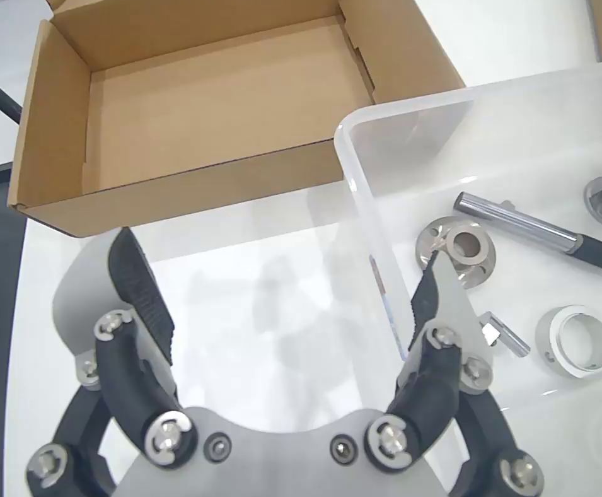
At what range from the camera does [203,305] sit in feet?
0.751

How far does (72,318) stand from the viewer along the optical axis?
0.079 metres

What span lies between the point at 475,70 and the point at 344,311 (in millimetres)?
262

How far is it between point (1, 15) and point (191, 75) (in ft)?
6.314

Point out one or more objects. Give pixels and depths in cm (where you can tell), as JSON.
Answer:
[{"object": "small bracket", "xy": [504, 333], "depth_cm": 22.1}, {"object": "clear plastic tray", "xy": [365, 118]}, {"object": "long shaft", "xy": [536, 229], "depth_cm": 23.9}, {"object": "open cardboard box", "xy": [220, 112], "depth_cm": 28.2}, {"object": "flanged collar", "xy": [457, 251]}, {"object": "plain ring", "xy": [577, 342]}]

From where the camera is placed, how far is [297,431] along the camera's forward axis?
0.205 meters

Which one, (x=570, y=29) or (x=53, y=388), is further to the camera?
(x=570, y=29)

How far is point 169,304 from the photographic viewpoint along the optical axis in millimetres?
230

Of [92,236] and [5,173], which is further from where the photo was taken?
[5,173]

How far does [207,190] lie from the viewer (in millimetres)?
217

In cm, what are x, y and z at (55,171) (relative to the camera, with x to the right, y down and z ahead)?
(-20.8, -6.5, 22.7)

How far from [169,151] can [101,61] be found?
0.152 meters

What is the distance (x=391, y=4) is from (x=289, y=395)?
1.035 feet

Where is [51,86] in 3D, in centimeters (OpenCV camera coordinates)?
(-22.5, -14.7, 23.5)

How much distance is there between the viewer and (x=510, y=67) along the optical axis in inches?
11.54

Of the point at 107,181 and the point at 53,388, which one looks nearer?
the point at 53,388

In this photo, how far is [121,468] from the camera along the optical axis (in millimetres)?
200

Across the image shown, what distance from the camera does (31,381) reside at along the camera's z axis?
0.213 metres
